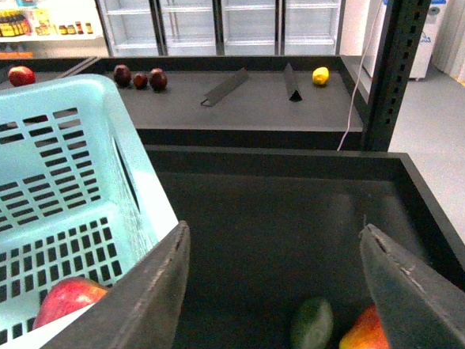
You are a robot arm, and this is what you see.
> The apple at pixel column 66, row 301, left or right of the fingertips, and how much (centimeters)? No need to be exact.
About 17 cm left, I think.
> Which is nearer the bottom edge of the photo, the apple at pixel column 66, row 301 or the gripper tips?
The apple at pixel column 66, row 301 is closer to the bottom edge than the gripper tips.
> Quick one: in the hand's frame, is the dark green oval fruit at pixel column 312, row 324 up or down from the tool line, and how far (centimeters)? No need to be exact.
Move the gripper 34 cm down.
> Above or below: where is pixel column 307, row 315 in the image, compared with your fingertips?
In the image, pixel column 307, row 315 is below the fingertips.
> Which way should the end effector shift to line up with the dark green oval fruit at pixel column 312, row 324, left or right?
The dark green oval fruit at pixel column 312, row 324? right.
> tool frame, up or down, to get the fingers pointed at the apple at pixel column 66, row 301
You'd move down.
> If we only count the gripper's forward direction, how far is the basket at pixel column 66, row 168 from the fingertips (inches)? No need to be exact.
Close to 10 in.
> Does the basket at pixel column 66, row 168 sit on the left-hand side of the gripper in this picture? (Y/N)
Y
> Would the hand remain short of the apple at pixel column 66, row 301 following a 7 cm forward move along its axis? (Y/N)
Y
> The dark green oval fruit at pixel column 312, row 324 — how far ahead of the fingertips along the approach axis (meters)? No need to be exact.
Something like 0.19 m.
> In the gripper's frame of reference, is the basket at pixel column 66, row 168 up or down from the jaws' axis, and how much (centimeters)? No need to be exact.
Move 14 cm down.
